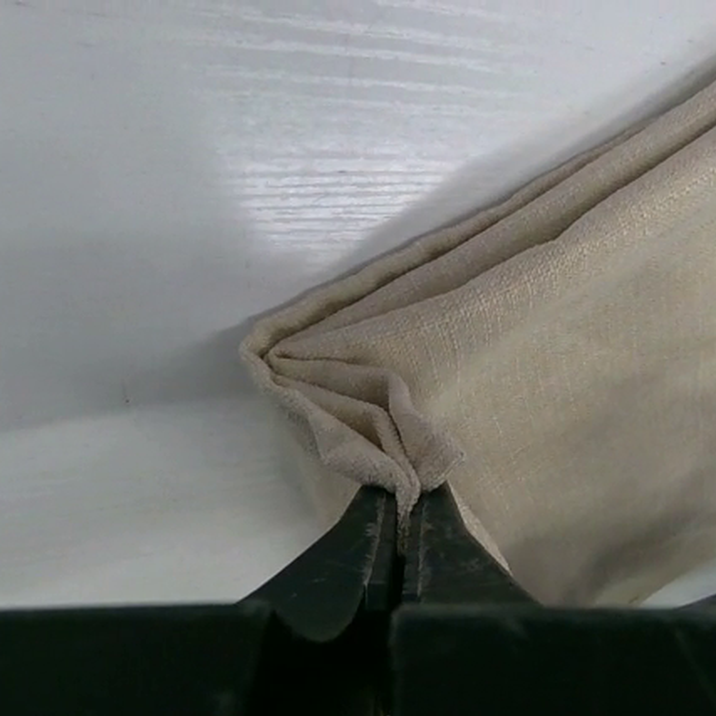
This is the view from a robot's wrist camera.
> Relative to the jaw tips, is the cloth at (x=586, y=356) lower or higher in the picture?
higher
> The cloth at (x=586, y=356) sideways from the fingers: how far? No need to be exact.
right by 2 inches
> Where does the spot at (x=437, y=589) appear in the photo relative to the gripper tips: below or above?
below
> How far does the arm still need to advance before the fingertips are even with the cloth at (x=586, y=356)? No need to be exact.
2 inches
